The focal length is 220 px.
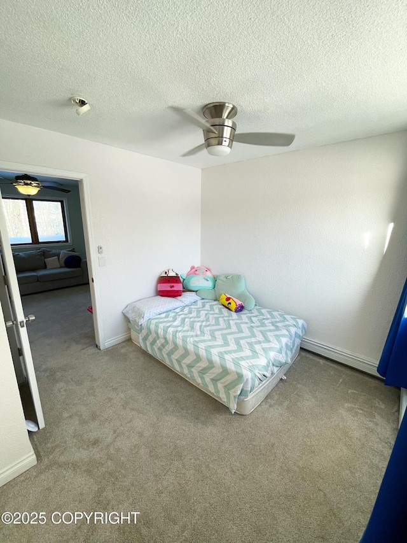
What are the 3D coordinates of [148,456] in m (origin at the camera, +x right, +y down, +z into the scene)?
(-0.39, 1.30, 1.54)

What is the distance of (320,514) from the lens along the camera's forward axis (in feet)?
4.07

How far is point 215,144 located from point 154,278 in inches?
83.8

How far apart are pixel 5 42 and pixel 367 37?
171 centimetres

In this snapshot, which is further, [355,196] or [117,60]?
[355,196]

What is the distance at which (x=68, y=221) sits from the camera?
20.5 feet

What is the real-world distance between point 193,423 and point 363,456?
48.8 inches

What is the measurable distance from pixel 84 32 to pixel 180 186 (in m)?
2.38

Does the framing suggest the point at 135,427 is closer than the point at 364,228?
Yes

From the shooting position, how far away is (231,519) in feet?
4.00

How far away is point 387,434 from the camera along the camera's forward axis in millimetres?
1710

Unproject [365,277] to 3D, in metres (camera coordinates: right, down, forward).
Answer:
(1.70, 0.06, 2.29)

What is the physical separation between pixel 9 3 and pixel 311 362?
3.42 m

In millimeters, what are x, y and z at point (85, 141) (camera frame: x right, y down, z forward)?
(-1259, -1392, 2344)

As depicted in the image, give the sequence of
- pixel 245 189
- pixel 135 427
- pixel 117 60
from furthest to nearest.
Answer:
pixel 245 189 > pixel 135 427 > pixel 117 60

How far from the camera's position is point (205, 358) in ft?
6.51

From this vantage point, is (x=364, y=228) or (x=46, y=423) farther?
(x=364, y=228)

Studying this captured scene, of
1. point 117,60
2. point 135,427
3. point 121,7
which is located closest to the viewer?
point 121,7

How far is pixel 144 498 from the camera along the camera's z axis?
1.30 meters

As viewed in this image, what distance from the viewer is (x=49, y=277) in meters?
5.08

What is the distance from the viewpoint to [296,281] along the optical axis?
282cm

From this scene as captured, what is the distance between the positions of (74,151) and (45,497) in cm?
279

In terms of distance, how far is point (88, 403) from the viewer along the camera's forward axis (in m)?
1.99
